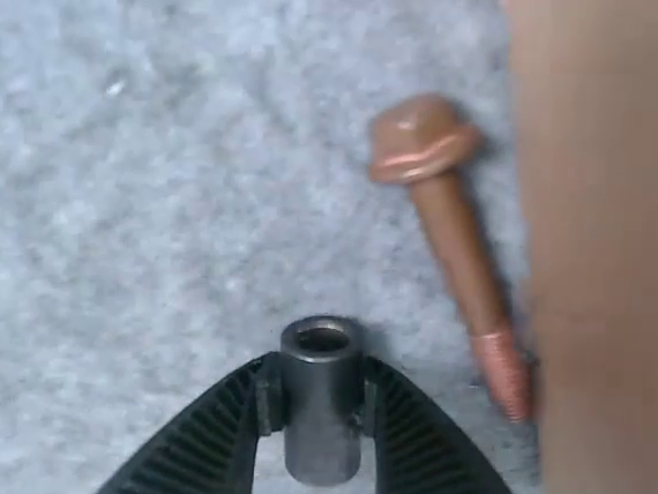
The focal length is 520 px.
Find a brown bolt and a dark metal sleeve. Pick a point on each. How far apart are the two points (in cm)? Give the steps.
Brown bolt: pixel (418, 137), depth ≈ 8.5 cm
Dark metal sleeve: pixel (321, 345), depth ≈ 11.5 cm
Difference across the image ≈ 4.1 cm
Depth difference = 11.5 - 8.5 = 3.0 cm
Straight-line distance = sqrt(difference across the image^2 + depth difference^2) = sqrt(4.1^2 + 3.0^2) = 5.1 cm
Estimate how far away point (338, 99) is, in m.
0.096
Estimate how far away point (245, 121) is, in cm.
9.8
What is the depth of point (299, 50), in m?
0.093
